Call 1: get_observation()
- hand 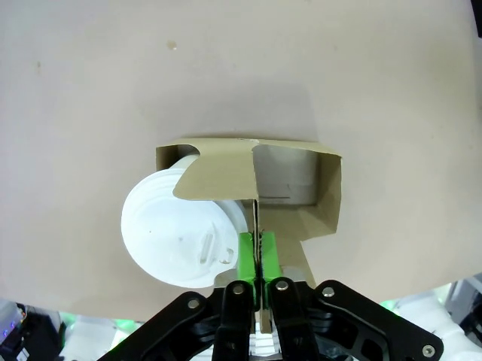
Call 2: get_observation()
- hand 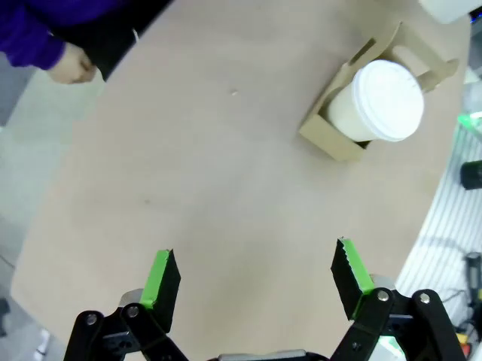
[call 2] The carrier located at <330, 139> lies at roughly 368 mm from the camera.
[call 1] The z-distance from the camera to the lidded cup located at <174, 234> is 185 mm.
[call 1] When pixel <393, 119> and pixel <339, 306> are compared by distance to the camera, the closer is pixel <339, 306>.
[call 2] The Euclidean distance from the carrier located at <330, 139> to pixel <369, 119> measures 115 mm.
